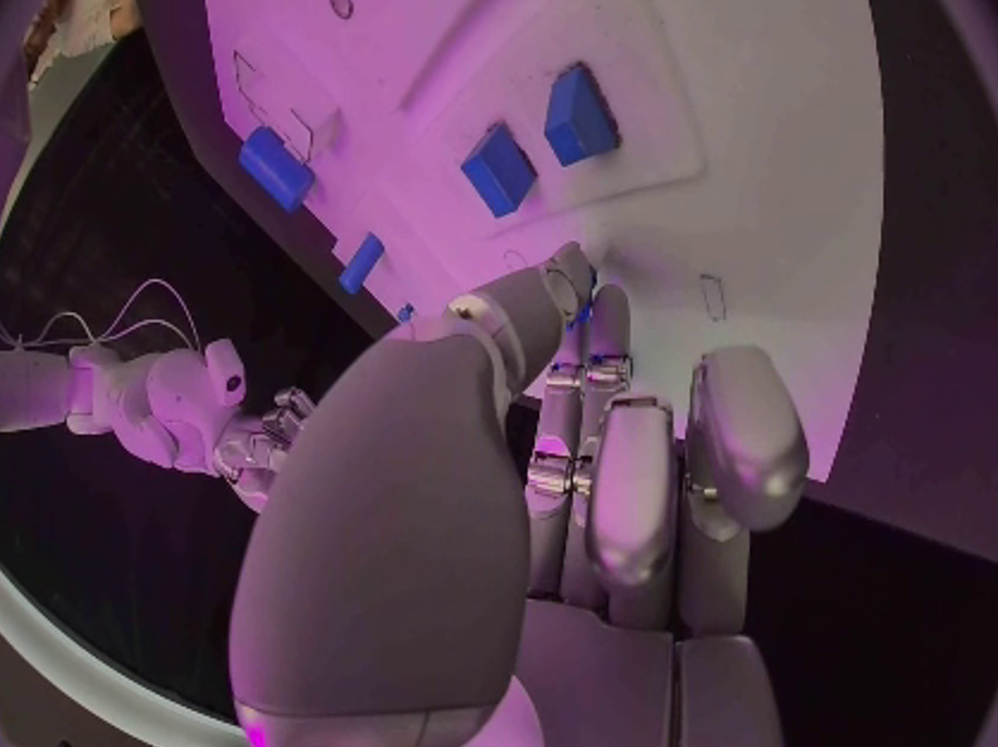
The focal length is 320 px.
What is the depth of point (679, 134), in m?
0.070
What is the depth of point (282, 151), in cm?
18.7
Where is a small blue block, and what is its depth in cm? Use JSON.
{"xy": [500, 170], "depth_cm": 9.9}
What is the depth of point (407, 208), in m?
0.186
